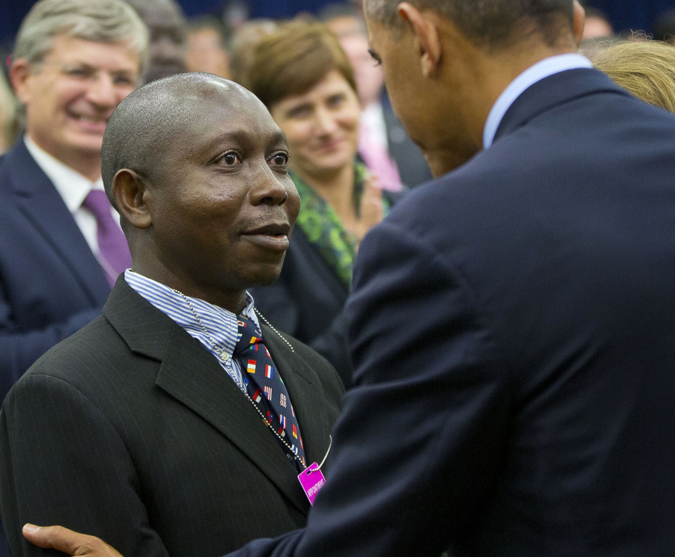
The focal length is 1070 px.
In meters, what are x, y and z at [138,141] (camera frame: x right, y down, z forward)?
(-0.31, -0.21, 1.64)

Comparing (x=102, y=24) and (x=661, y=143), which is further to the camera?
(x=102, y=24)

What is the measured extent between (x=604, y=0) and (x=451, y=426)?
11.6m

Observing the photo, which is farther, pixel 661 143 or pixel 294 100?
pixel 294 100

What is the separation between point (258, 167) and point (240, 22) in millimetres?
6459

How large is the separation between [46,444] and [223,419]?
0.82 feet

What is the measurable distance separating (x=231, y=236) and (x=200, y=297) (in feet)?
0.36

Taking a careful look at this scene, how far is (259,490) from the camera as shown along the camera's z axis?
5.09 feet

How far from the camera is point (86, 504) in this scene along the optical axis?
1.45 metres

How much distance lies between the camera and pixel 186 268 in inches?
64.4

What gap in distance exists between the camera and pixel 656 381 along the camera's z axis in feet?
3.77

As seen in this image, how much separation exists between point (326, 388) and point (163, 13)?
210cm

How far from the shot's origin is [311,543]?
4.27 ft

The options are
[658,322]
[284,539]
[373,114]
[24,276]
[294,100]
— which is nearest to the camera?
[658,322]

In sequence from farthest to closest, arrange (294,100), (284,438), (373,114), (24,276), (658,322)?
1. (373,114)
2. (294,100)
3. (24,276)
4. (284,438)
5. (658,322)

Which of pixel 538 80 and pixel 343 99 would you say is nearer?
pixel 538 80

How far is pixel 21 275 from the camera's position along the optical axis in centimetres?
234

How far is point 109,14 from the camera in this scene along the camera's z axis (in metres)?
2.65

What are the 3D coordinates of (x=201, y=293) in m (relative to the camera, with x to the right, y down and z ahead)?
(-0.21, 0.02, 1.65)

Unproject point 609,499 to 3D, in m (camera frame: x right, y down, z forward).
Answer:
(0.30, 0.24, 1.16)

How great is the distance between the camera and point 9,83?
5.28m

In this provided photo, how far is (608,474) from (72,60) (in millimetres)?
1871

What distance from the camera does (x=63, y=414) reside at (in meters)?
1.46
